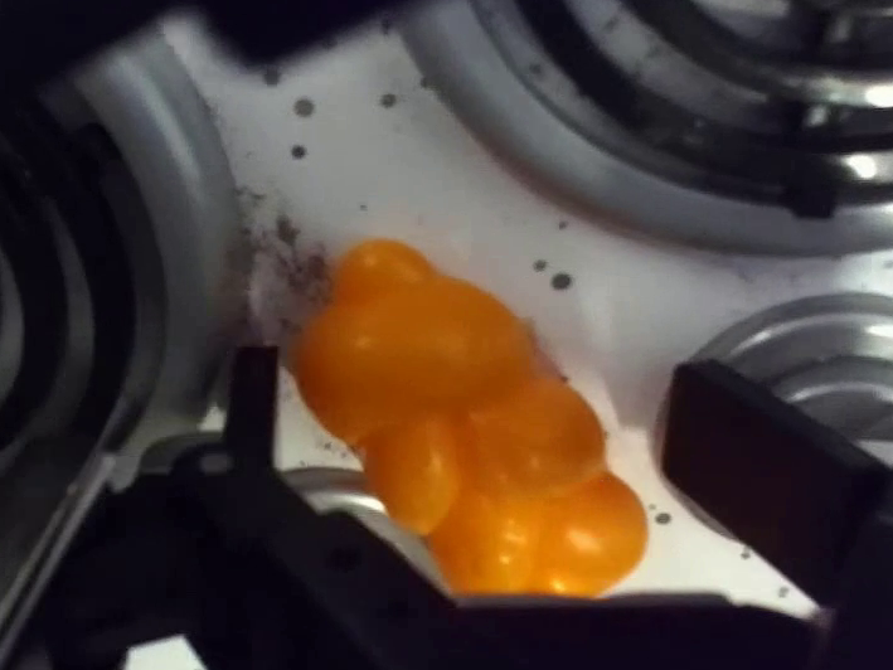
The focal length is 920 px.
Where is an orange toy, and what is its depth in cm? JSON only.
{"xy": [475, 435], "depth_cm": 14.4}
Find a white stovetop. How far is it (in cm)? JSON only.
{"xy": [392, 176], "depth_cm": 15.0}
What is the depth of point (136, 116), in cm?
13.8
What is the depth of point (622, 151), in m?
0.132
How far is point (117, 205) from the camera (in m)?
0.145
